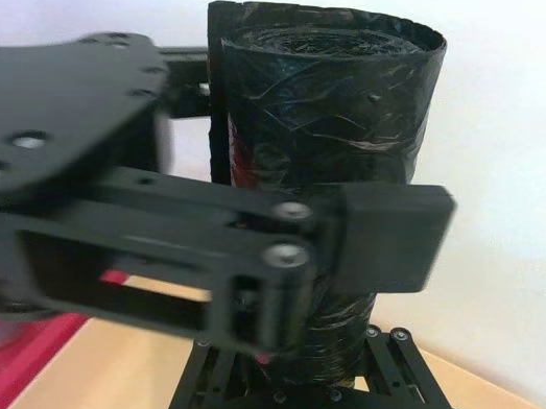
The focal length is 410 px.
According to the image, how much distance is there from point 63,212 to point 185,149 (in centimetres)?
24.5

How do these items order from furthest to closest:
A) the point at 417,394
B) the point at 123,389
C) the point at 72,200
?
the point at 123,389, the point at 417,394, the point at 72,200

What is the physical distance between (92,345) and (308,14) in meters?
0.251

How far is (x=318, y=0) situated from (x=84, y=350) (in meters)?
0.252

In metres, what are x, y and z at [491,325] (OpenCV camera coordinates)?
(0.153, 0.085, 0.281)

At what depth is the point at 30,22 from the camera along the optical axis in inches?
11.65

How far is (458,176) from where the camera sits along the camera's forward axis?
0.232 meters

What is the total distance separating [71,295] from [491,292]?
27.0cm

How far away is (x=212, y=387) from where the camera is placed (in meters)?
0.126

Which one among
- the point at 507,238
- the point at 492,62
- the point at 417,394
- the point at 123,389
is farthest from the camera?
the point at 123,389

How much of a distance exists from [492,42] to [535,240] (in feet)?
0.392

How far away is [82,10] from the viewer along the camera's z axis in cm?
27.4

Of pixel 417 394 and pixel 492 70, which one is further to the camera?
pixel 492 70

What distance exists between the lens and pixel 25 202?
6.3cm

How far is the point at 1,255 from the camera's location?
0.066m

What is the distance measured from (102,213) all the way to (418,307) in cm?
27.1

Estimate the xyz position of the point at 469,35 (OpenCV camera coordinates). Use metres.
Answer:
(0.092, -0.079, 0.191)

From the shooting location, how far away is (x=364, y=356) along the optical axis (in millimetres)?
140

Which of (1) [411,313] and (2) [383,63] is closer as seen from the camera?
(2) [383,63]

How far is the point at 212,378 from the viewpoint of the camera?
13.0 centimetres

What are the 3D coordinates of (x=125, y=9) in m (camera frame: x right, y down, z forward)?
(-0.092, -0.122, 0.260)

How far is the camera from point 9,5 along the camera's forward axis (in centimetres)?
29.4

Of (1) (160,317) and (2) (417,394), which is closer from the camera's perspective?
(1) (160,317)
